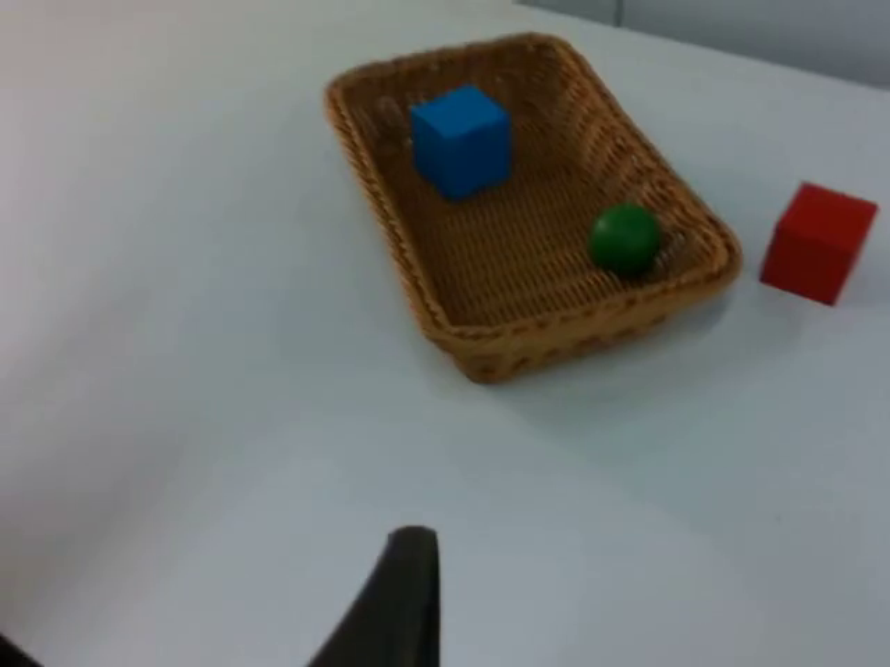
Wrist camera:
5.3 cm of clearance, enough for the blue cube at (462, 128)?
No.
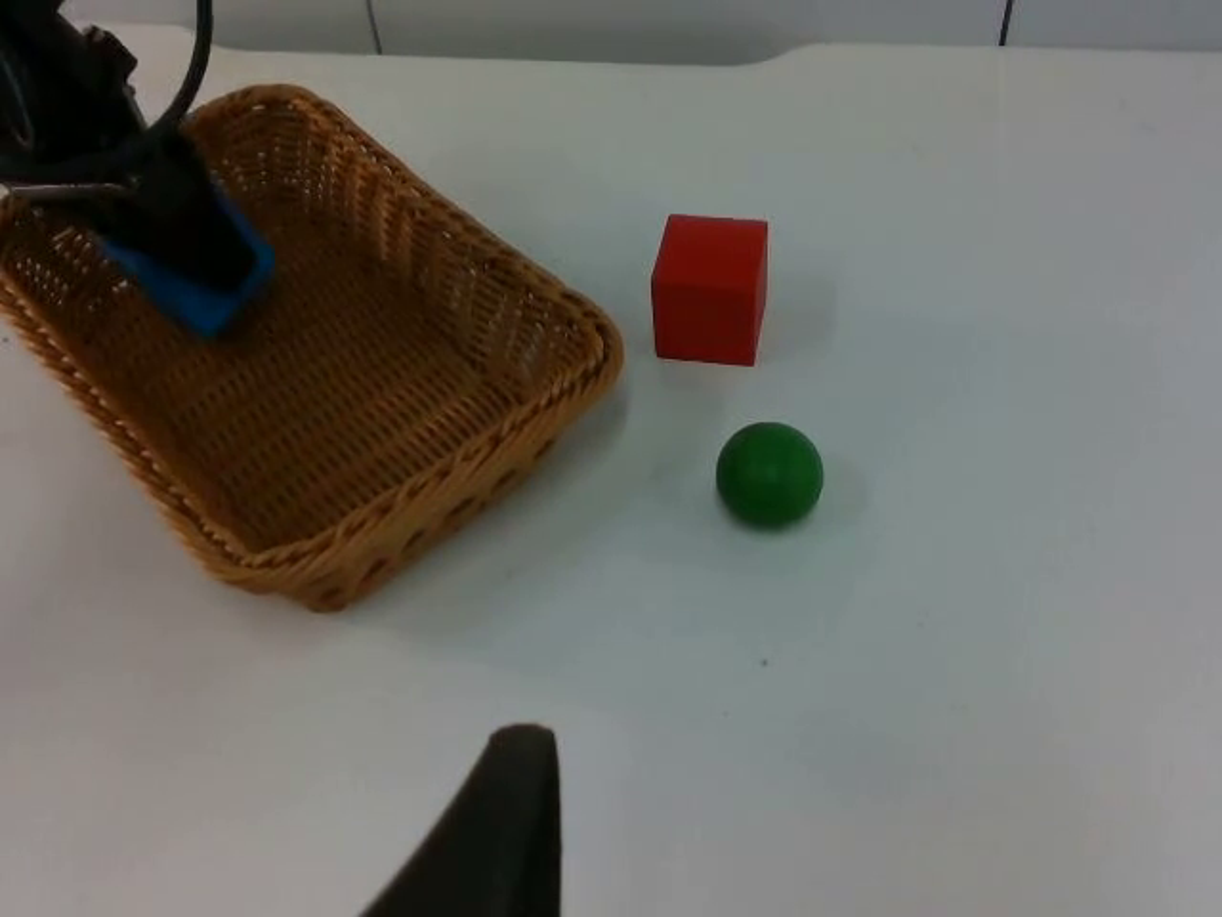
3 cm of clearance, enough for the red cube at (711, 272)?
No.
